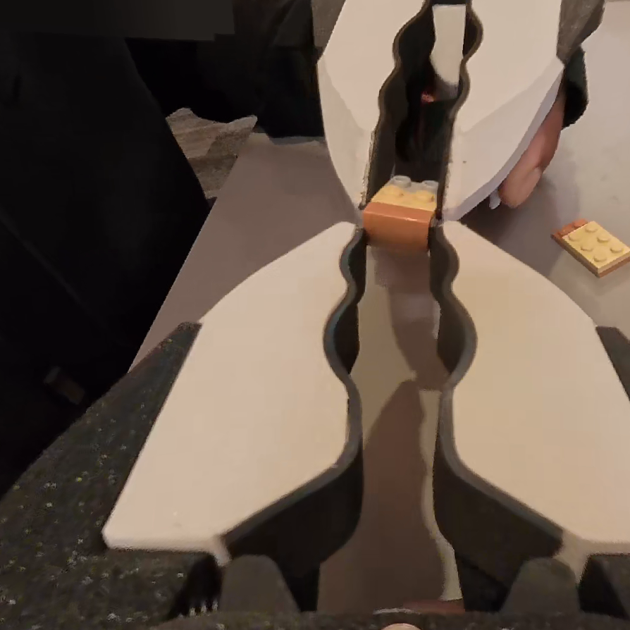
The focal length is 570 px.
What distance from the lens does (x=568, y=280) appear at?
21.9 centimetres

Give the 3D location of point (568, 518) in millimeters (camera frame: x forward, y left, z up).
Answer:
(64, -30, -23)

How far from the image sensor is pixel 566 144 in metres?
0.274

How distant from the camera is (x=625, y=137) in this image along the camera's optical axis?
0.261m

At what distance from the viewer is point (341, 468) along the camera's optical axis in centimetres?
7.3

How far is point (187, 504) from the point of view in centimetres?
7.1

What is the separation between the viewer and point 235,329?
96 mm

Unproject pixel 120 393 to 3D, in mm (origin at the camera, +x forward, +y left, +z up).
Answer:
(87, 26, -11)

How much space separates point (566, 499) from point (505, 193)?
127 millimetres

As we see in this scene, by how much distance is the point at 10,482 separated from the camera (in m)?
0.236

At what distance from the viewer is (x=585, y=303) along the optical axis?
0.686 ft

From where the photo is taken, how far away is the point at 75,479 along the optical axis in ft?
0.249

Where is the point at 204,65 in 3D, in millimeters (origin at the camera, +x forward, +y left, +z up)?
(366, 67, 161)
